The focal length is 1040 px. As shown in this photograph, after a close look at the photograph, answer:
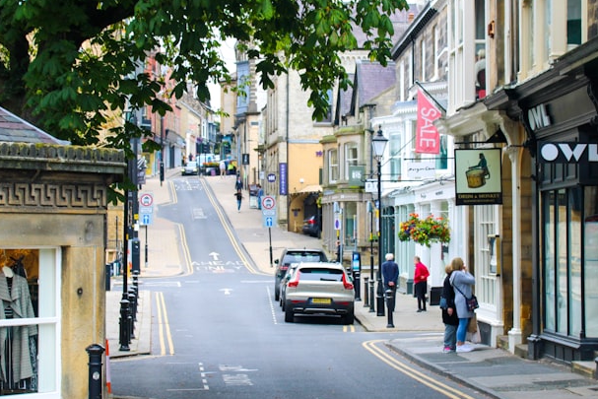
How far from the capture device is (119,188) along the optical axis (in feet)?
49.2

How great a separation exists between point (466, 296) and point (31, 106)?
1033 cm

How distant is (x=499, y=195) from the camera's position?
21407 mm

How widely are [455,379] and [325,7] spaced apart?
306 inches

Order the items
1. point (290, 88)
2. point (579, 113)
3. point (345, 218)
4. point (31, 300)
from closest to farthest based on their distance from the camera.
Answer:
point (31, 300), point (579, 113), point (345, 218), point (290, 88)

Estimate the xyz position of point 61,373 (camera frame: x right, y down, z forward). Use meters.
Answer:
(-2.64, 1.94, 11.59)

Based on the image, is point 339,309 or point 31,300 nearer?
point 31,300

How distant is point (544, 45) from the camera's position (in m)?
18.6

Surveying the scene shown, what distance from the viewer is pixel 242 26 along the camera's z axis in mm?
15647

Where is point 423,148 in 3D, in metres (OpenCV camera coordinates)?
(3.59, -1.48, 30.21)

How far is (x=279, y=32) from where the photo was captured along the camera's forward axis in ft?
47.8

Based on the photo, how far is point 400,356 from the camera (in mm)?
22119

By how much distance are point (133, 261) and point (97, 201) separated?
75.0ft

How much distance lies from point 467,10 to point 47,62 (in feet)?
40.2

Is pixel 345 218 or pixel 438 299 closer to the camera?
pixel 438 299

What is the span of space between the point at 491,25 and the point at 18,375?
46.1 ft

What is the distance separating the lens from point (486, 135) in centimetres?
2245

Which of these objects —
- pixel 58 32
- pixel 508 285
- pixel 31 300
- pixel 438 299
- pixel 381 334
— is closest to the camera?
pixel 31 300

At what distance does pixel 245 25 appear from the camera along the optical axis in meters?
15.8

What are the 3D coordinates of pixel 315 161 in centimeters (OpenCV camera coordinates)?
(123, -282, 7665)

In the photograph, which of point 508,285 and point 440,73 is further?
point 440,73

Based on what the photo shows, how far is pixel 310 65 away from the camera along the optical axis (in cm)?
1580

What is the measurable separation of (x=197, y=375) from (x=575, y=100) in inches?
325
